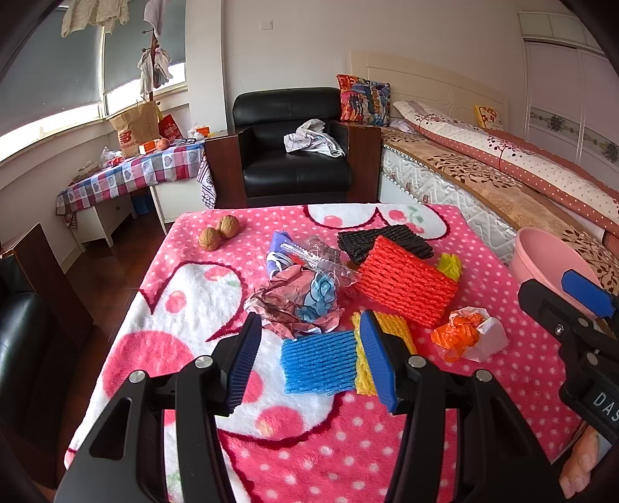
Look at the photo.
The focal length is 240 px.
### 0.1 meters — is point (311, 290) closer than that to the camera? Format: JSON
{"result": false}

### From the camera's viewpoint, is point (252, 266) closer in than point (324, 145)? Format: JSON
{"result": true}

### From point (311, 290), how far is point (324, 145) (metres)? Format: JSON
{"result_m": 1.22}

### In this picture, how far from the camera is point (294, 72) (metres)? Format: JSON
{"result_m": 1.37}

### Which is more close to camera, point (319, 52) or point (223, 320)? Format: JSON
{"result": "point (223, 320)"}

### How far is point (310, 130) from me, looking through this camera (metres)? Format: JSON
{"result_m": 1.25}

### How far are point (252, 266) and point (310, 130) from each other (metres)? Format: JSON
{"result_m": 1.21}

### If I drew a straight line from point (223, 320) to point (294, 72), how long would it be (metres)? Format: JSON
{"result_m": 1.81}

